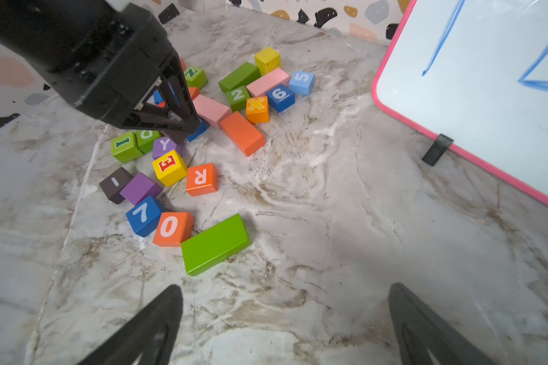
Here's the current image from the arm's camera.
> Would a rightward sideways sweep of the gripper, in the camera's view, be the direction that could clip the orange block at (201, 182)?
no
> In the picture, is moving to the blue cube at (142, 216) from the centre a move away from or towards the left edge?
towards
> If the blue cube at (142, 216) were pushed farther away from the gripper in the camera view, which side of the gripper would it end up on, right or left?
left
